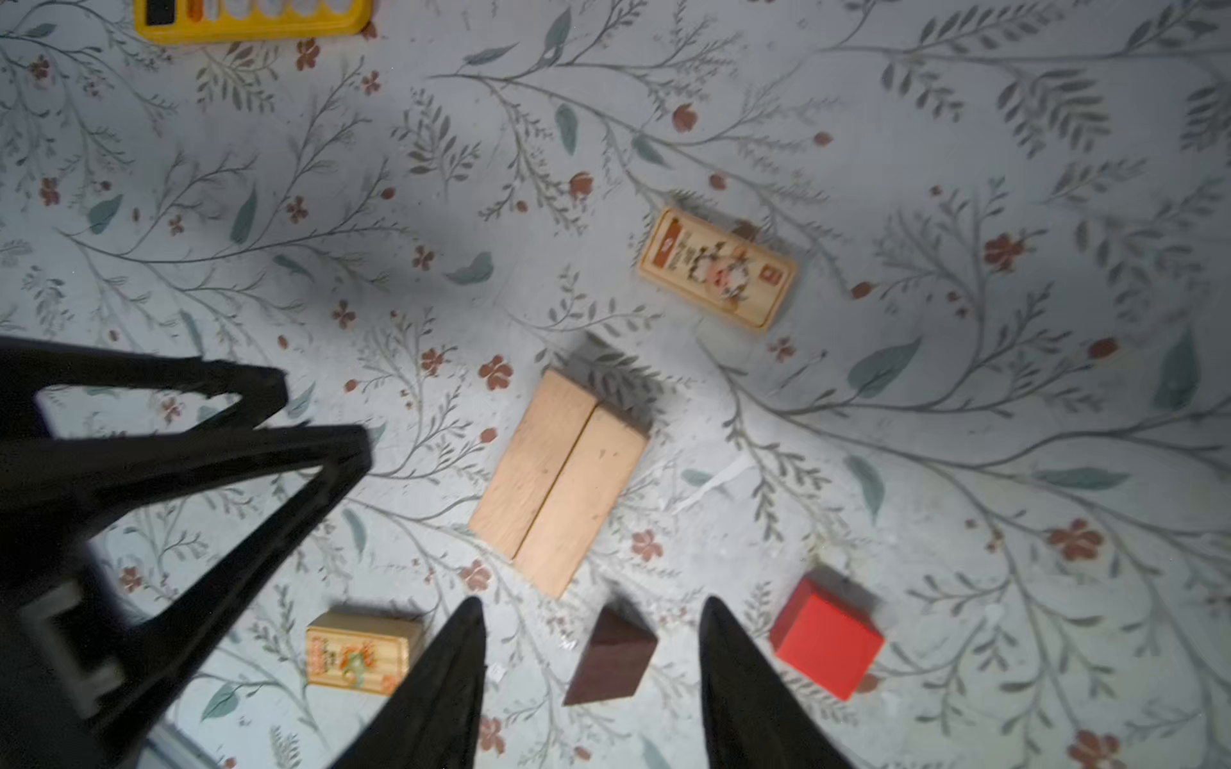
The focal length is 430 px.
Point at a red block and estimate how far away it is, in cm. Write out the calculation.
Pixel: (827, 639)
Edges: (804, 674), (846, 606)
Size in pixels = √((846 − 804)² + (674 − 606)²) = 80 px
True size ≈ 3.1 cm
Distance = focal length × true size / size in pixels = 430 × 3.1 / 80 = 16.7 cm
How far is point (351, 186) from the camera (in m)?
0.231
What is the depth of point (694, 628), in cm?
19.4
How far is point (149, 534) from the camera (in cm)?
26.5
